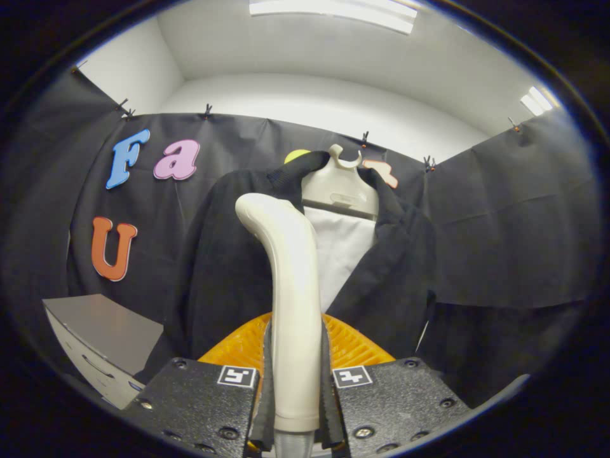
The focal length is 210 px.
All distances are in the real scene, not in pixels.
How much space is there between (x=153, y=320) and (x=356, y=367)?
0.842 m

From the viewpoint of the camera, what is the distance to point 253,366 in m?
0.072

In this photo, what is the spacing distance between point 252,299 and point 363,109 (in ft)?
4.212

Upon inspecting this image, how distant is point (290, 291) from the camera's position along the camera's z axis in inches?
4.37

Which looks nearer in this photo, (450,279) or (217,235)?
(217,235)

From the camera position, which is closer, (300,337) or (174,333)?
(300,337)

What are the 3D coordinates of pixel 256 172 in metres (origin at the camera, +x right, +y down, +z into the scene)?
(-0.073, -0.097, 0.292)

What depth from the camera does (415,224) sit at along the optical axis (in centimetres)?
29.2

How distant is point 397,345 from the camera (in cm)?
22.0

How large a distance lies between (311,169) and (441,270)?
0.727 m

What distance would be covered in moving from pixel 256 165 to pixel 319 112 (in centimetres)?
54.3

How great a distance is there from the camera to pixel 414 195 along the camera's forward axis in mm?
879

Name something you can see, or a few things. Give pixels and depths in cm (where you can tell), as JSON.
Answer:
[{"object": "steamer", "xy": [288, 273], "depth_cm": 11.7}, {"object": "cream hanger", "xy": [340, 187]}]

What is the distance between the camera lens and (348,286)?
0.770ft

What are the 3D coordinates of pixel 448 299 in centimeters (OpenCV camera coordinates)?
(55.7, 30.9, 59.4)

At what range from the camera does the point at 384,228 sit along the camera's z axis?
0.888 feet

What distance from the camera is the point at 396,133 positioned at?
38.45 inches

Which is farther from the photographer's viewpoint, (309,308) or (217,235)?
(217,235)
